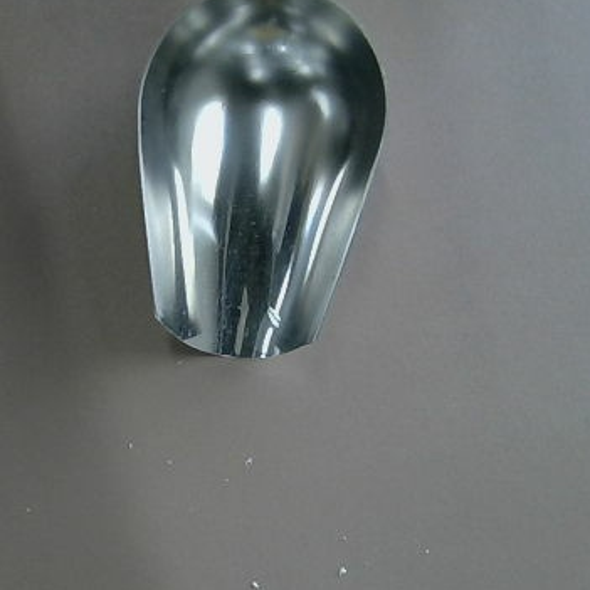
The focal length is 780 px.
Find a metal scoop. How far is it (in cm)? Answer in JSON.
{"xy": [263, 86], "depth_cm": 31.5}
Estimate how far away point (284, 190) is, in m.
0.318
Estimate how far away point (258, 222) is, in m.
0.320
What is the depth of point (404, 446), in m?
0.344
